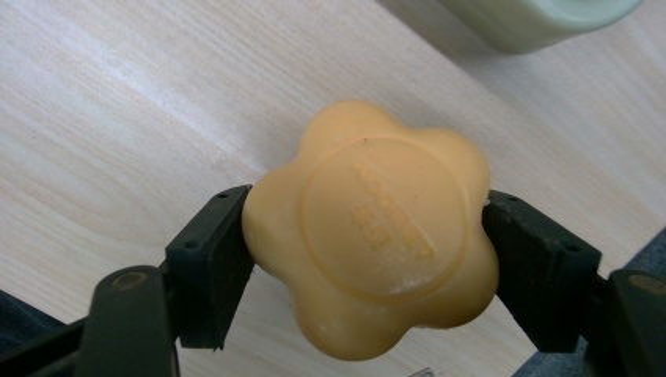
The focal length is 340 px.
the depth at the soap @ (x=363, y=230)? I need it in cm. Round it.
7
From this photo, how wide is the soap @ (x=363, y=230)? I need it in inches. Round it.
2
